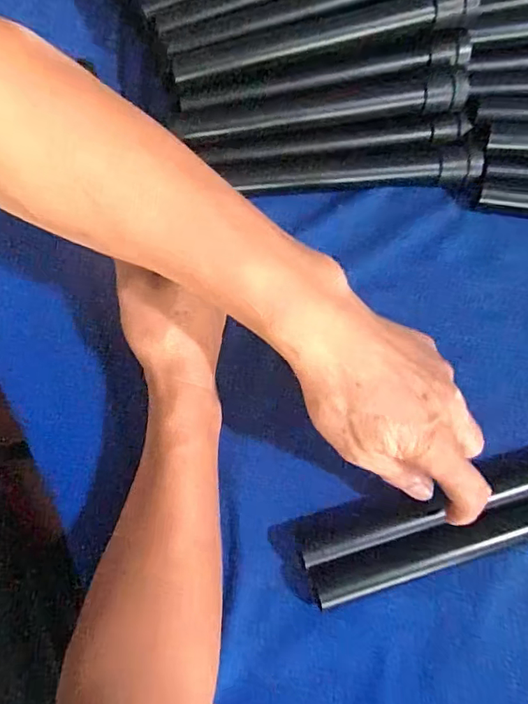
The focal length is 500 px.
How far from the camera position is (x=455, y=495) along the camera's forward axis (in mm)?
285

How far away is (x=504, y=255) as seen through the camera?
17.51 inches

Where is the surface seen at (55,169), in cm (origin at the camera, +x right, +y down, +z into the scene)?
(-9.6, -8.3, 22.6)

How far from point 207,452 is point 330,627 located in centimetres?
14.5

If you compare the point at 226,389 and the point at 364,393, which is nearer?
the point at 364,393

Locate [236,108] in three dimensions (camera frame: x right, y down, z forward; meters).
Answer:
(-0.025, -0.201, 0.426)

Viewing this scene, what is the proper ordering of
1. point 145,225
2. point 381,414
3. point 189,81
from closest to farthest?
point 145,225 < point 381,414 < point 189,81

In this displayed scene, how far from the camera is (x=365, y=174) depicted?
0.44 metres

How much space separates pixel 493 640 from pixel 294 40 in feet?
1.51

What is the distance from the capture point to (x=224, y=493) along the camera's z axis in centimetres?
35.7

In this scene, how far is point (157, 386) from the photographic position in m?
0.31

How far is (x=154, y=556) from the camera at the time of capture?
0.28 metres

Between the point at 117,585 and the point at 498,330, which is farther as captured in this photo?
the point at 498,330

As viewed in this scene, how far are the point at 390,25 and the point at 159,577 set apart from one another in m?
0.45

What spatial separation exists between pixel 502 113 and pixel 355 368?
0.31 meters

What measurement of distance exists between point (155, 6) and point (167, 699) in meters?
0.51

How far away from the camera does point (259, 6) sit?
430 mm

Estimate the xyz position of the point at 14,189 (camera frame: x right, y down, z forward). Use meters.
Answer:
(-0.122, -0.079, 0.239)

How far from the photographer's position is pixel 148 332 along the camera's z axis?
1.040 feet

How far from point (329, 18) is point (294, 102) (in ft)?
0.22

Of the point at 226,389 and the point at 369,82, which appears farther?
the point at 369,82

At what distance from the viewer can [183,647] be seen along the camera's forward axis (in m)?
0.27

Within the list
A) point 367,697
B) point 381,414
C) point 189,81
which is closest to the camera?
point 381,414
